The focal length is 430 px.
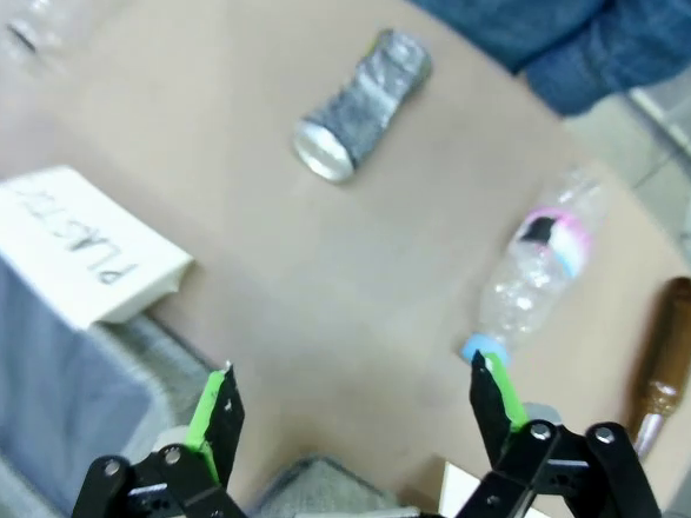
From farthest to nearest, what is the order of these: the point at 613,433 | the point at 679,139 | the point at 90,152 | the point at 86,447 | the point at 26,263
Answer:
the point at 679,139 > the point at 90,152 > the point at 86,447 > the point at 26,263 > the point at 613,433

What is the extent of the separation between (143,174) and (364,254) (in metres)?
0.18

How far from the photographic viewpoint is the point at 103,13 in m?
0.32

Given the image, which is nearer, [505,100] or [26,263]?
[26,263]

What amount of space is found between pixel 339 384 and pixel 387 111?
19.4cm

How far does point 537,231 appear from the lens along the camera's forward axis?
0.912 feet

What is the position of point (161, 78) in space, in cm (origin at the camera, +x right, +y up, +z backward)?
(-15.1, 15.1, -31.3)

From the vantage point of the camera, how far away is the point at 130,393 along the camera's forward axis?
0.27 m

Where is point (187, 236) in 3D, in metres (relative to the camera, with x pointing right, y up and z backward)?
(-0.114, 0.017, -0.298)

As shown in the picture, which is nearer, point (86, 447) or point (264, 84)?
point (86, 447)

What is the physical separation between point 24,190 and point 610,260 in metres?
0.46

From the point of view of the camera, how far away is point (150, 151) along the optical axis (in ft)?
1.00

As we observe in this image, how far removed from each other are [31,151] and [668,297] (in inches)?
23.13

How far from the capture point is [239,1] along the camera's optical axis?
0.33 m

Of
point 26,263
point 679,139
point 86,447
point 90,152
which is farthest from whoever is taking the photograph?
point 679,139

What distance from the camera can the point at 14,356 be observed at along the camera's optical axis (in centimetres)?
25.7

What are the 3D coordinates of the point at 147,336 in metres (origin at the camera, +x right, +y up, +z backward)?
(-0.123, -0.047, -0.245)

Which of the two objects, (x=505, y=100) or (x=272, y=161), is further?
(x=505, y=100)

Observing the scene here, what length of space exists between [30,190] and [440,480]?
357 mm

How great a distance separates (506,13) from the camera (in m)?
0.33

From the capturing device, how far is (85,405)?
26.5 cm

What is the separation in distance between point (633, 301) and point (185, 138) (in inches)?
16.07

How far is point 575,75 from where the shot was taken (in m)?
0.36
